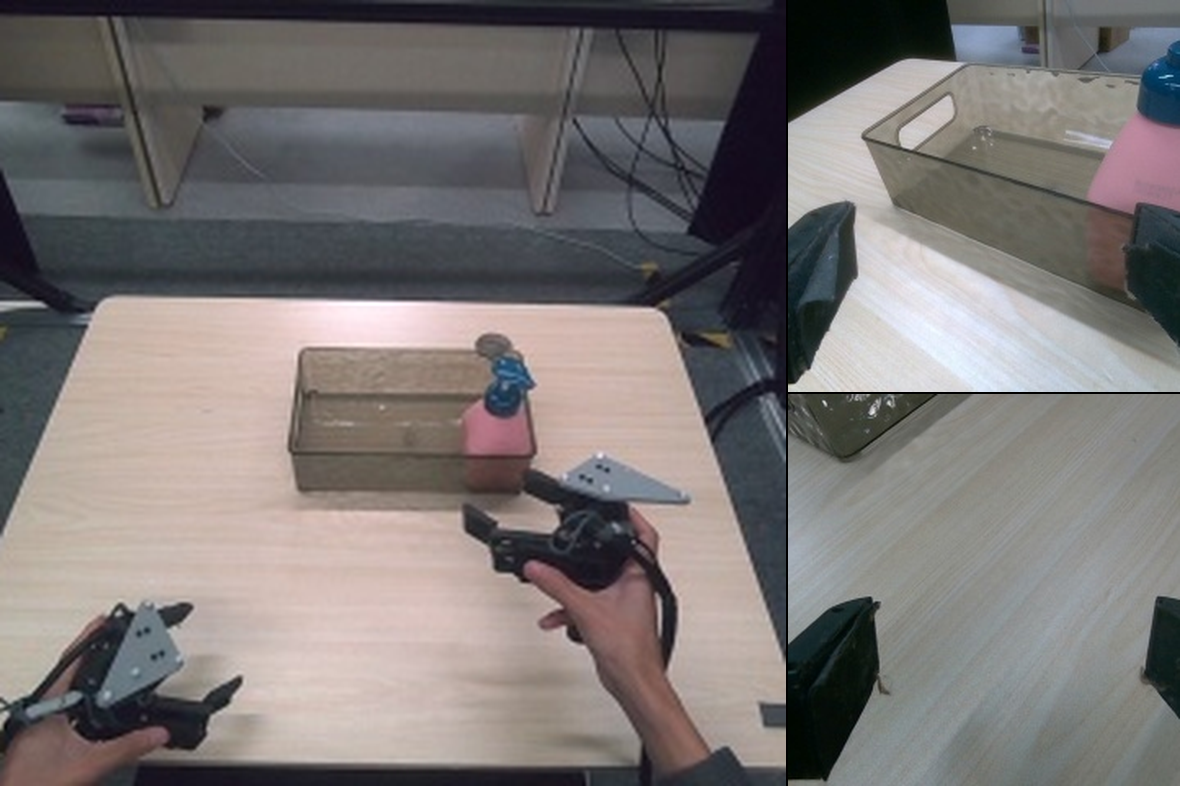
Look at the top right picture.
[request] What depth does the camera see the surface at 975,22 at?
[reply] 1.844 m
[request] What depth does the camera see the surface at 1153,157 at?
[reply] 0.164 m
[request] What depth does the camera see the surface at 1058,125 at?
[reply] 0.357 m
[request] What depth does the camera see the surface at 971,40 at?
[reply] 2.717 m
